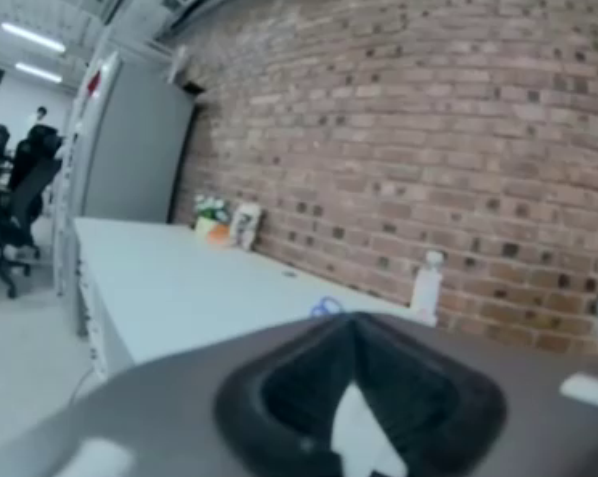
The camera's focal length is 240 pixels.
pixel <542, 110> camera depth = 405 millimetres
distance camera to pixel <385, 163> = 713 millimetres
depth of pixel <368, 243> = 757 millimetres
